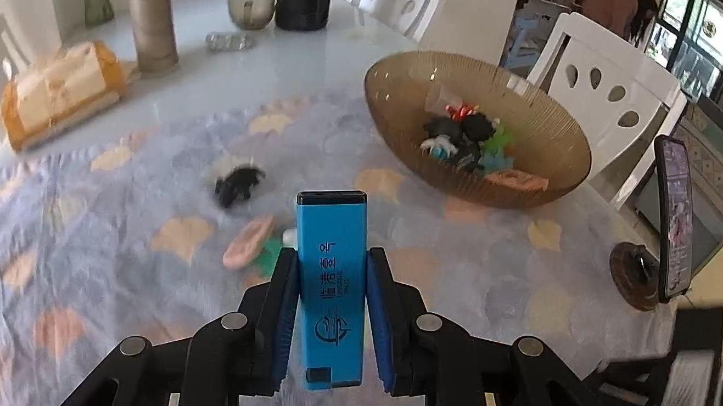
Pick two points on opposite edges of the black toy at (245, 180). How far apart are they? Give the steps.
Real size ≈ 4.9 cm
Endpoints: (215, 200), (262, 170)
Size in pixels = √((262 − 215)² + (200 − 170)²) = 56 px
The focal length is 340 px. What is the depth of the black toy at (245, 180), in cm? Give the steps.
Distance = focal length × real size / size in pixels = 340 × 4.9 / 56 = 29.8 cm
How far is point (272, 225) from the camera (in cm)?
24.8
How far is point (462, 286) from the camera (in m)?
0.240
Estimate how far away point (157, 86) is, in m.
0.433
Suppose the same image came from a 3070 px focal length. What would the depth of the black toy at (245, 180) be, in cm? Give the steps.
Distance = focal length × real size / size in pixels = 3070 × 4.9 / 56 = 268.6 cm
